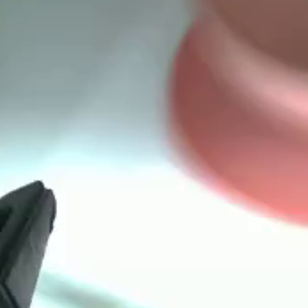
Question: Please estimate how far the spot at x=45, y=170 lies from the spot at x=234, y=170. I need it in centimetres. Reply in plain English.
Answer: Around 9.7 cm.

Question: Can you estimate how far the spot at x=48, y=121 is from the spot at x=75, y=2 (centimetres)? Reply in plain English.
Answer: About 7.3 cm apart.

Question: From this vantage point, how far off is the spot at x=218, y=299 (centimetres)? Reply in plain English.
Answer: Around 24.5 cm.

